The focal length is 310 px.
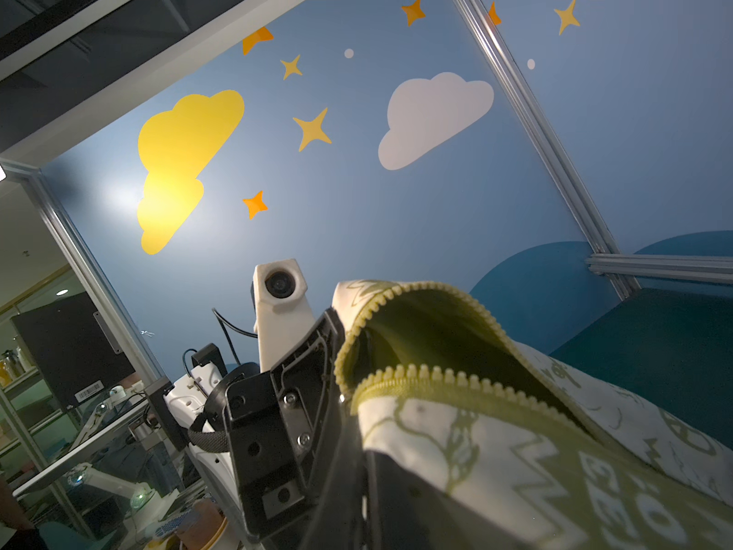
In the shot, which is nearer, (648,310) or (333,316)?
(333,316)

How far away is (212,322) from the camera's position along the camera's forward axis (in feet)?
2.35

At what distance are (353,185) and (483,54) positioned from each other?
1.402 ft

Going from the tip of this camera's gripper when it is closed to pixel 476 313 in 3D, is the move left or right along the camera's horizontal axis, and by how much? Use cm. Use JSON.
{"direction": "right", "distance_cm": 4.2}

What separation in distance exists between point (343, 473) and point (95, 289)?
84.9cm

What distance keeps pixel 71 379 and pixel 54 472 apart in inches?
10.16

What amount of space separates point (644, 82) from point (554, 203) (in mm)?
287

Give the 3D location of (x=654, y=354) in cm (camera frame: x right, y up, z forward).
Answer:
(48.9, -12.6, 55.0)

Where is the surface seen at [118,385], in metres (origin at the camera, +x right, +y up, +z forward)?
(-0.611, -0.253, 0.758)

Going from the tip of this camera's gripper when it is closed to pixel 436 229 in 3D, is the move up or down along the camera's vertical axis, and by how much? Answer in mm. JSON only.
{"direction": "up", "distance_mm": 149}

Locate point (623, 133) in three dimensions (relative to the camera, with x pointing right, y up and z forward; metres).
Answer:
(0.482, 0.251, 0.579)

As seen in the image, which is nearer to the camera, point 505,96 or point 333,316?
point 333,316

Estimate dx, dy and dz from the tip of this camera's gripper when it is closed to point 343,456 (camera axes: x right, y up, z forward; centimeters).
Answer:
(-0.2, 0.3, -2.1)

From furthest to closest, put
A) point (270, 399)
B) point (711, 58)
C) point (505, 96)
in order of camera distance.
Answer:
point (505, 96), point (711, 58), point (270, 399)

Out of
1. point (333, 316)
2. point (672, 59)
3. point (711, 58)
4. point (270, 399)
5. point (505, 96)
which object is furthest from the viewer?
point (505, 96)

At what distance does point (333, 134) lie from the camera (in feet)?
2.32

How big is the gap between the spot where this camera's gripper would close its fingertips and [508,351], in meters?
0.06

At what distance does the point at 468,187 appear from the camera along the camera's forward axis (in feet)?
2.42

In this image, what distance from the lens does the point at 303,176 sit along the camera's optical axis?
2.322 feet

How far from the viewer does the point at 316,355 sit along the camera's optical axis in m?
0.17

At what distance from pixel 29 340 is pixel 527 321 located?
1143mm

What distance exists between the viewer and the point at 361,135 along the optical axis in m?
0.71

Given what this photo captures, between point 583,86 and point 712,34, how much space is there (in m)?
0.20

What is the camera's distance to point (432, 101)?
2.350 ft

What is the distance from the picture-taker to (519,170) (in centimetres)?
74.2

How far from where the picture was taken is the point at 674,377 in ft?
1.63

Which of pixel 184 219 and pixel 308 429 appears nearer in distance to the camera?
pixel 308 429
